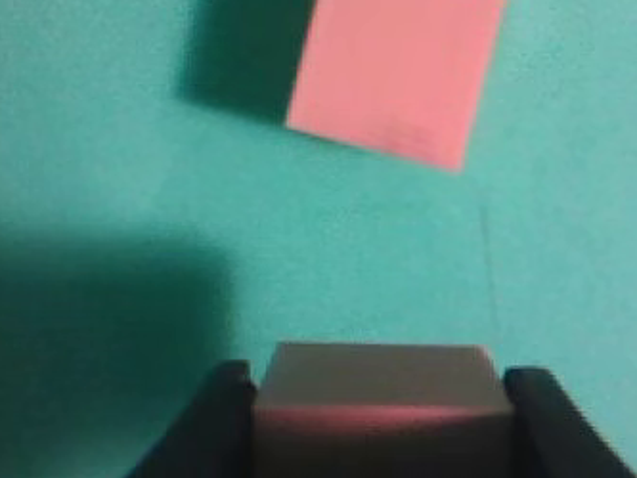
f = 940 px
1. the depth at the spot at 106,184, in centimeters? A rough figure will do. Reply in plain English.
The spot at 106,184 sits 19cm from the camera.
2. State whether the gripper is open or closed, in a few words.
Closed around a block-like object
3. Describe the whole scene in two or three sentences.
A pink block rests on a flat teal surface near the top of the view, casting a dark shadow to its left. At the bottom, dark gripper fingers sit on either side of a shadowed, block-like object with a reddish-pink edge. Another soft shadow falls across the surface on the left, and a thin dark line runs down the surface on the right.
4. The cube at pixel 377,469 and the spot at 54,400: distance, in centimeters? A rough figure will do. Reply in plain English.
A string stretched from the cube at pixel 377,469 to the spot at 54,400 would measure 11cm.
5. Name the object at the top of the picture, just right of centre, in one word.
Block
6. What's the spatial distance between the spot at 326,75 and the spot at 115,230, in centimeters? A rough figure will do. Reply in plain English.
Measured in 3D, the distance from the spot at 326,75 to the spot at 115,230 is 6cm.
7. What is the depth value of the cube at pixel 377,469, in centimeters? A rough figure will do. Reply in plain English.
The depth at the cube at pixel 377,469 is 11cm.
